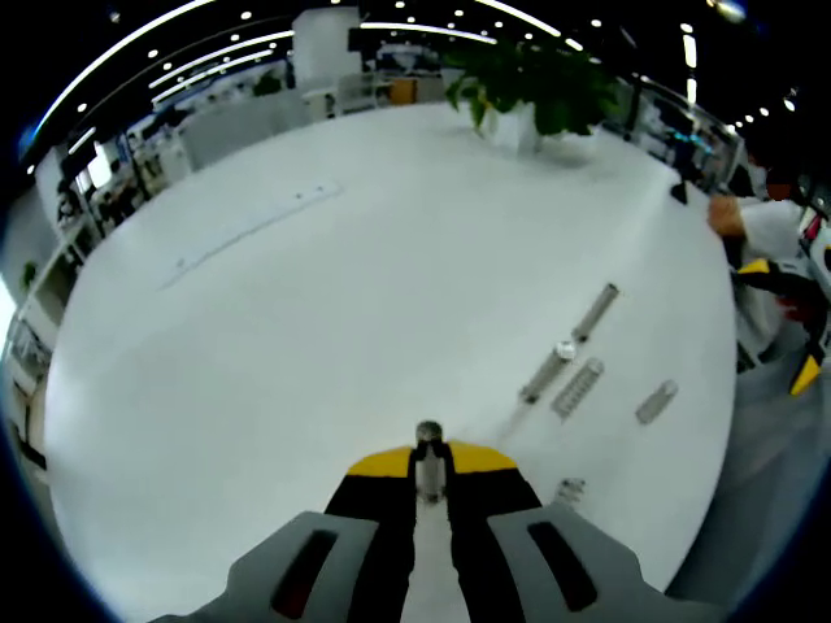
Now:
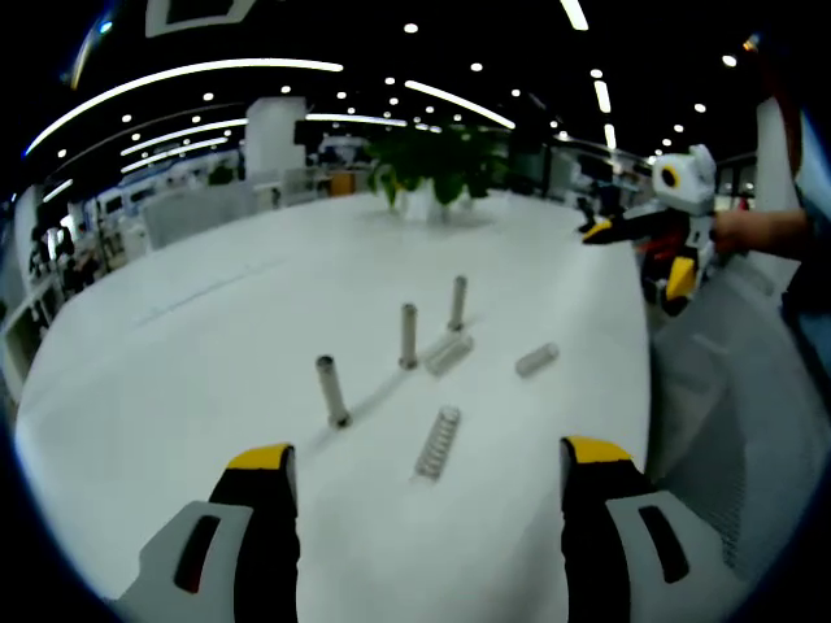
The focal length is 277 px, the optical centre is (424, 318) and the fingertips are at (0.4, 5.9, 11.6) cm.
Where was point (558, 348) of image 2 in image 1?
[676, 384]
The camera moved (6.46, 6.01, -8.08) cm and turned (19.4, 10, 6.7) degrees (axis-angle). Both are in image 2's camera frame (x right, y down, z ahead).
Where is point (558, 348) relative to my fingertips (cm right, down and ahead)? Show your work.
In image 1: (676, 384)
Lens distortion: noticeable, but triangulation still works here
Without the rotation = (676, 384) rotated by (-19.4, -10, -6.7) degrees = (633, 449)
Disparity in y = 449 - 348 = 101 px
Pixels from centre = 449 - 318 = 131 px
Depth = (focal length · move down - pixels from centre · move ahead) / disparity = (277 · 6.01 - 131 · (-8.08)) / 101 = (1664.77 - (-1058.48)) / 101 = 2723.25 / 101 = 27.0 cm
Right of the camera ≈ 14.4 cm
Down from the camera ≈ 3.2 cm
Offset = (right, down, depth) - fingertips = (14.4, 3.2, 27.0) - (0.4, 5.9, 11.6) = (14.0, -2.7, 15.4) cm
Between the fingers? no
